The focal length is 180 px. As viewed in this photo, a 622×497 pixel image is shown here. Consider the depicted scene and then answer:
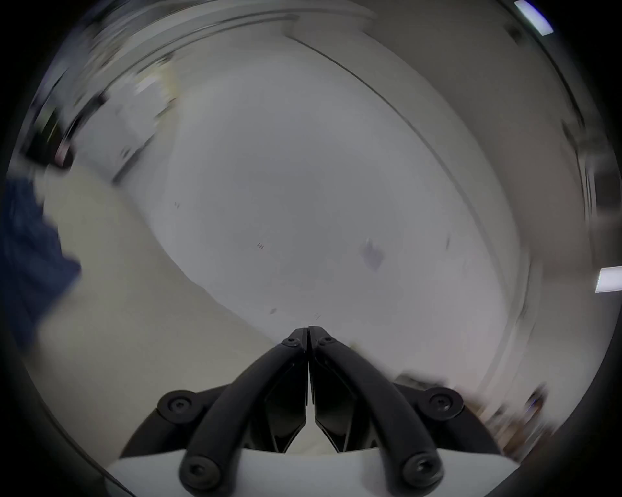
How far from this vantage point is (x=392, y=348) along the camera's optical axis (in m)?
1.410

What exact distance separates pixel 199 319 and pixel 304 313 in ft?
2.366

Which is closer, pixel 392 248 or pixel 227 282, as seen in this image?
pixel 227 282

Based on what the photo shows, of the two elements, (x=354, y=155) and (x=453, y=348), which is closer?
(x=354, y=155)

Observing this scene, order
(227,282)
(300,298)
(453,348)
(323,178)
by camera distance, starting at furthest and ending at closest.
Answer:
(453,348) > (323,178) > (300,298) > (227,282)

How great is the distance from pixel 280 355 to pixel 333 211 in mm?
1303

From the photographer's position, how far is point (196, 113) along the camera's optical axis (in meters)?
1.051

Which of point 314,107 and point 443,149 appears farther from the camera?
point 443,149

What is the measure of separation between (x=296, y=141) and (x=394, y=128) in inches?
46.42

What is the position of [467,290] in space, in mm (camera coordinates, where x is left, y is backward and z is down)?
(-2067, -1820, 548)

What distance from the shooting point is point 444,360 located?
5.401 ft

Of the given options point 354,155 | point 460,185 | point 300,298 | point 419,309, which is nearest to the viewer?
point 300,298

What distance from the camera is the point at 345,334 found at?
1.290 meters

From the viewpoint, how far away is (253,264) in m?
1.141

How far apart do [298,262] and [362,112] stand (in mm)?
1633

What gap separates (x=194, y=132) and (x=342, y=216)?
1344 mm

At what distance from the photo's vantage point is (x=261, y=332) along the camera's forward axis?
1.064 m

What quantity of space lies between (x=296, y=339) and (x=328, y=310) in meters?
1.246

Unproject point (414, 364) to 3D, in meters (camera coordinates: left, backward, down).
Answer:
(-1.089, -1.489, 1.215)

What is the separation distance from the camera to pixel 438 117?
6.180 ft

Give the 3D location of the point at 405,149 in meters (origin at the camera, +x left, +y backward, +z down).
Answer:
(-0.996, -1.611, -1.052)

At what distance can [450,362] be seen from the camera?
168.9 cm

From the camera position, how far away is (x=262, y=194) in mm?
1186
